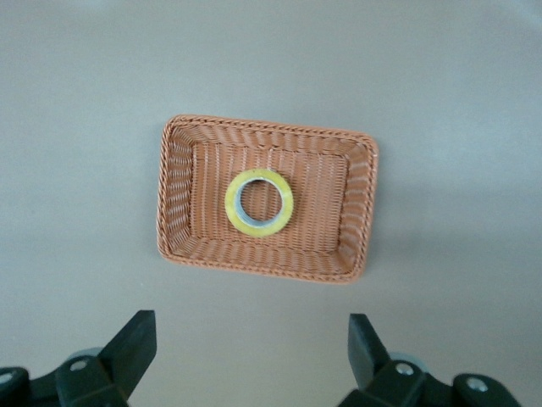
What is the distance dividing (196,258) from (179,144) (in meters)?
0.195

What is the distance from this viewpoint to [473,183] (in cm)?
55.5

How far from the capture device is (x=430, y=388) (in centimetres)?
10.0

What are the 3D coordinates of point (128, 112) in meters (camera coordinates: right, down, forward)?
(-0.258, -0.168, 0.579)

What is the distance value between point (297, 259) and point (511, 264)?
0.372m

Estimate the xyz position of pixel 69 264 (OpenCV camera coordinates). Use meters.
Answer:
(-0.388, 0.110, 0.620)

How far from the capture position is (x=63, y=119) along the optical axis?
587 mm

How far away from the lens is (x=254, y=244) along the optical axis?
23.56 inches

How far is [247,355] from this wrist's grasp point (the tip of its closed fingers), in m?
0.504

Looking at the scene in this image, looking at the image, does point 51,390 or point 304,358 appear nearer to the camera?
point 51,390

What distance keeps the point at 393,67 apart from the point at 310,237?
32.0 centimetres

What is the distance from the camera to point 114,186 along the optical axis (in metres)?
0.596

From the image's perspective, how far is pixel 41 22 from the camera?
570mm

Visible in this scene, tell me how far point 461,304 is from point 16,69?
2.942 feet

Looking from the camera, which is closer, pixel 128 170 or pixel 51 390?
pixel 51 390

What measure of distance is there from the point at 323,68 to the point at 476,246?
40.4 centimetres

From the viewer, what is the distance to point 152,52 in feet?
1.849

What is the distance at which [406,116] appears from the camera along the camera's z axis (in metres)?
0.549

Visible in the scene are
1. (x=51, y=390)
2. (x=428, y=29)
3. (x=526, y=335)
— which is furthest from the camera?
(x=526, y=335)

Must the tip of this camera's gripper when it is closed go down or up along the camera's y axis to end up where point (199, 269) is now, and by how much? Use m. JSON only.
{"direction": "down", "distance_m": 0.052}

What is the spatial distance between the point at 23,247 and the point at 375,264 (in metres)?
0.661

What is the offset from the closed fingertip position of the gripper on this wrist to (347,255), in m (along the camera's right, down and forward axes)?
(0.136, 0.020, 0.394)

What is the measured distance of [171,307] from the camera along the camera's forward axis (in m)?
0.617

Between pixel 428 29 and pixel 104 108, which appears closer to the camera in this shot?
pixel 428 29

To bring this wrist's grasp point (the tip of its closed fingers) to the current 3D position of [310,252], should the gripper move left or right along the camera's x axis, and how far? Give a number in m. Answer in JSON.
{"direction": "right", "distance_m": 0.077}

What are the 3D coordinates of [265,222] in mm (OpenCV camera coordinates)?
(-14, 27, 569)

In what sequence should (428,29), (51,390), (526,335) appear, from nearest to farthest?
(51,390) → (428,29) → (526,335)
